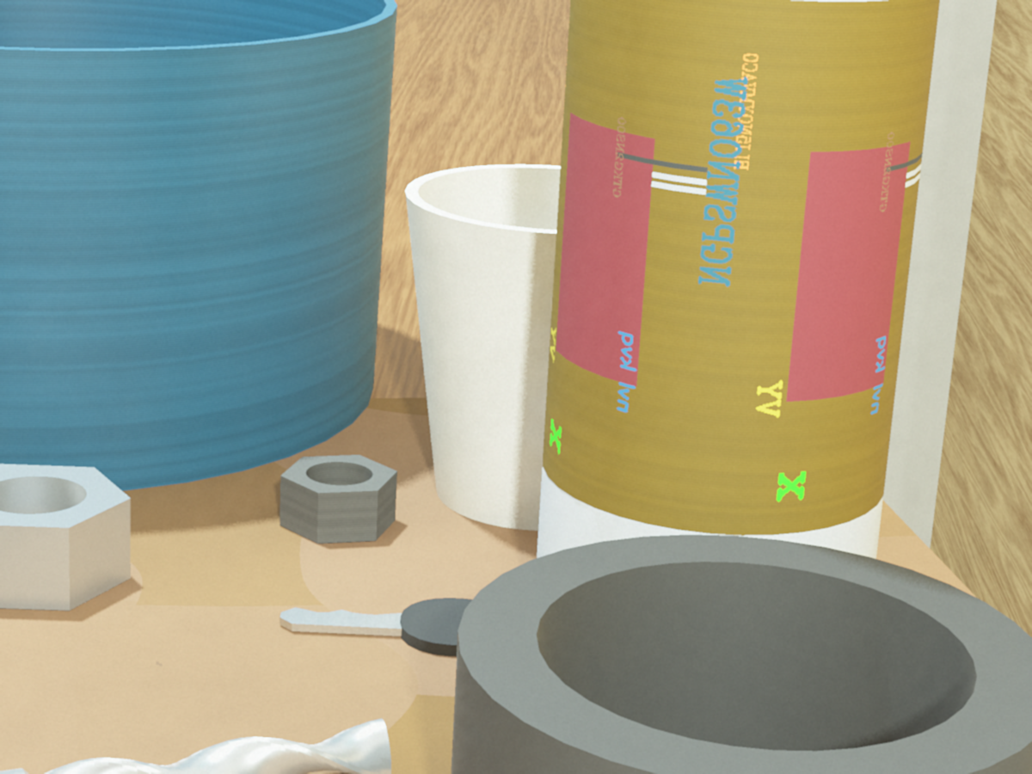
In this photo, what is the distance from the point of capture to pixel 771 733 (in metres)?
0.421

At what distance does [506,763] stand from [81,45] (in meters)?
0.423

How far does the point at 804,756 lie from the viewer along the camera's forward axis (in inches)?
13.32

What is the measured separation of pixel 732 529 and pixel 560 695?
102 millimetres

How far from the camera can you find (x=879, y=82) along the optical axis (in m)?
0.425

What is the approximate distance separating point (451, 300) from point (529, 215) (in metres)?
0.060

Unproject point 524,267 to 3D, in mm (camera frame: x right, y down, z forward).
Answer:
(2, -29, 519)

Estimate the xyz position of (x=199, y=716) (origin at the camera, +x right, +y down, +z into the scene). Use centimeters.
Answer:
(-6.5, 6.8, 44.4)

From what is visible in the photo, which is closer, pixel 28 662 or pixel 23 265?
pixel 28 662

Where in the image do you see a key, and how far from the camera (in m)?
(412, 624), 0.485 m

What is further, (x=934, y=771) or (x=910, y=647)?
(x=910, y=647)

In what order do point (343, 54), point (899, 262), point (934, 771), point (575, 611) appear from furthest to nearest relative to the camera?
point (343, 54) → point (899, 262) → point (575, 611) → point (934, 771)

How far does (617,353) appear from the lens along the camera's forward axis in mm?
444

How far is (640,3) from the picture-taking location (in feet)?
1.385

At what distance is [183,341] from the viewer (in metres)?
0.555

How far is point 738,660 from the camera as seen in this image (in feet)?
1.372

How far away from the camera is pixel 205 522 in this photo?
54.4 centimetres

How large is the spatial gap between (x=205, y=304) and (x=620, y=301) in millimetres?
153
